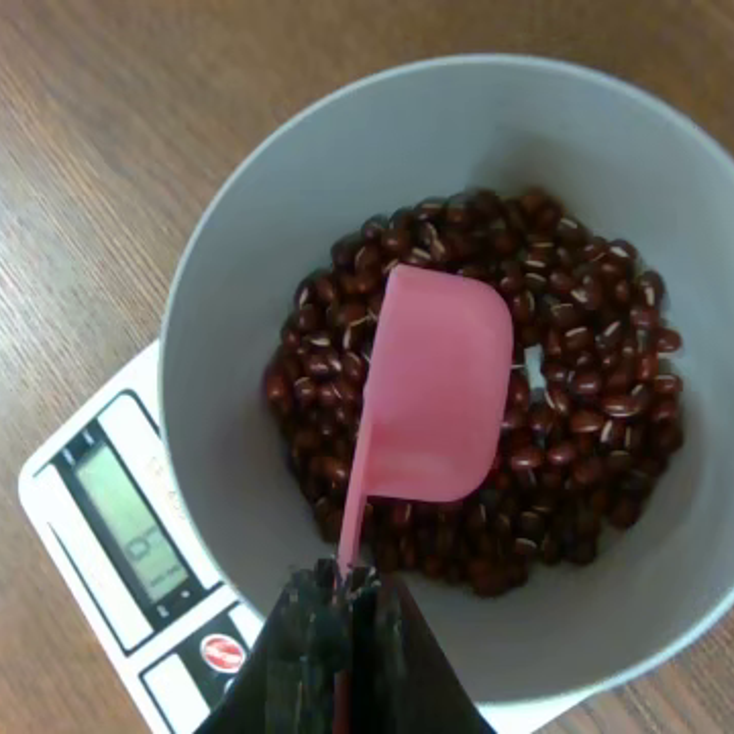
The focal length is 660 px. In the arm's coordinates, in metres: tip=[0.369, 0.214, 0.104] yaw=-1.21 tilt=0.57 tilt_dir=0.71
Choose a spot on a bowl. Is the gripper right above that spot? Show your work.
Bowl: pixel (502, 123)
Going straight down, the gripper lands at: (416, 543)
Error right in the image ~ 0.021 m
Error up in the image ~ 0.090 m
Image right, in the arm's axes = (cos(yaw), sin(yaw)) = (cos(-1.21), sin(-1.21)) = (0.353, -0.936)
Image up, in the arm's axes = (-sin(yaw), cos(yaw)) = (0.936, 0.353)
Move = error right * image right + error up * image up = 0.021 * (0.353, -0.936) + 0.090 * (0.936, 0.353) = (0.092, 0.012) m
New position = tip + move = (0.369, 0.214) + (0.092, 0.012) = (0.461, 0.226) m
Length of the move = sqrt(0.092**2 + 0.012**2) = 0.093 m
Lined up (within 0.02 m)? 0.093 >= 0.02, so no
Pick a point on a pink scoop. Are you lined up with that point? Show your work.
Pink scoop: pixel (443, 337)
Going straight down, the gripper lands at: (416, 543)
Error right in the image ~ 0.011 m
Error up in the image ~ 0.042 m
Image right, in the arm's axes = (cos(yaw), sin(yaw)) = (cos(-1.21), sin(-1.21)) = (0.353, -0.936)
Image up, in the arm's axes = (-sin(yaw), cos(yaw)) = (0.936, 0.353)
Move = error right * image right + error up * image up = 0.011 * (0.353, -0.936) + 0.042 * (0.936, 0.353) = (0.043, 0.005) m
New position = tip + move = (0.369, 0.214) + (0.043, 0.005) = (0.412, 0.219) m
Length of the move = sqrt(0.043**2 + 0.005**2) = 0.043 m
Lined up (within 0.02 m)? 0.043 >= 0.02, so no
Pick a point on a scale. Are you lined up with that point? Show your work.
Scale: pixel (176, 628)
Going straight down, the gripper lands at: (416, 543)
Error right in the image ~ -0.079 m
Error up in the image ~ -0.034 m
Image right, in the arm's axes = (cos(yaw), sin(yaw)) = (cos(-1.21), sin(-1.21)) = (0.353, -0.936)
Image up, in the arm's axes = (-sin(yaw), cos(yaw)) = (0.936, 0.353)
Move = error right * image right + error up * image up = -0.079 * (0.353, -0.936) + (-0.034) * (0.936, 0.353) = (-0.060, 0.062) m
New position = tip + move = (0.369, 0.214) + (-0.060, 0.062) = (0.309, 0.276) m
Length of the move = sqrt((-0.060)**2 + 0.062**2) = 0.086 m
Lined up (within 0.02 m)? 0.086 >= 0.02, so no
